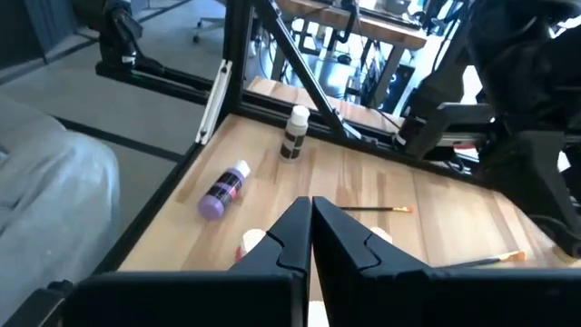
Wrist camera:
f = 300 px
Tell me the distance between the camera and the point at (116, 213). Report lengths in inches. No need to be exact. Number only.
16
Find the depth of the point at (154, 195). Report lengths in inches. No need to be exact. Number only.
16
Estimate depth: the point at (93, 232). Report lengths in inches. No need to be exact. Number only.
15
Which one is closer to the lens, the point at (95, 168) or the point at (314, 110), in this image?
point at (95, 168)
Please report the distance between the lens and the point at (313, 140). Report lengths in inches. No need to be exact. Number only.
23
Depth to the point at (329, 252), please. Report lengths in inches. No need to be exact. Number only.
3
